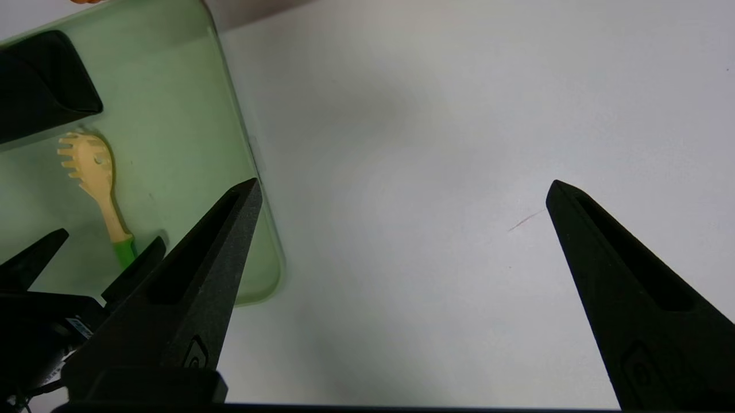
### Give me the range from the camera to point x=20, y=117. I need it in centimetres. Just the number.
29.2

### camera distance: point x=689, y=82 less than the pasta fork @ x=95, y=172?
Yes.

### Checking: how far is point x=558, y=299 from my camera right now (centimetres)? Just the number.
30.3

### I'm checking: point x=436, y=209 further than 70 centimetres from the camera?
No.

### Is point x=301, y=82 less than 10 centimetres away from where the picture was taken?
No.

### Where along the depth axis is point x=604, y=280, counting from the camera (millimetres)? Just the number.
82

